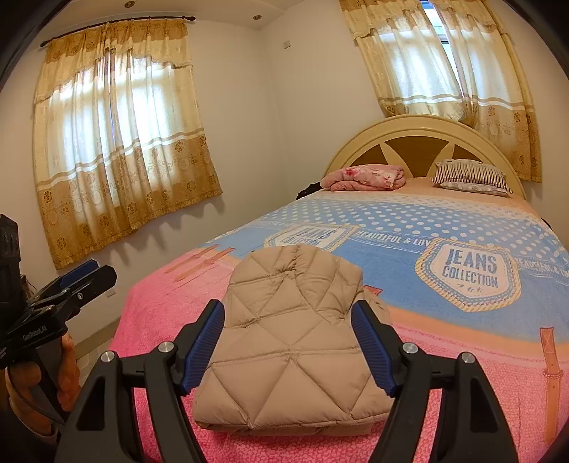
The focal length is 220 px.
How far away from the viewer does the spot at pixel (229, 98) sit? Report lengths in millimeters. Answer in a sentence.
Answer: Relative to the camera, the spot at pixel (229, 98) sits at a depth of 1672 millimeters.
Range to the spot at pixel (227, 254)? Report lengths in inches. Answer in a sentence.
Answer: The distance from the camera to the spot at pixel (227, 254) is 32.3 inches.
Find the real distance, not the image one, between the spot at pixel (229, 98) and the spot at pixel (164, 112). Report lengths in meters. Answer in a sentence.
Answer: The Euclidean distance from the spot at pixel (229, 98) to the spot at pixel (164, 112) measures 0.691 meters.
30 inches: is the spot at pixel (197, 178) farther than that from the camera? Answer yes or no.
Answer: yes
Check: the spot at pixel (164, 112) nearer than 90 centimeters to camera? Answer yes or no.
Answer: no
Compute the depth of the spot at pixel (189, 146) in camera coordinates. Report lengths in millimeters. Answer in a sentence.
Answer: From the viewpoint of this photo, the spot at pixel (189, 146) is 1470 millimeters away.
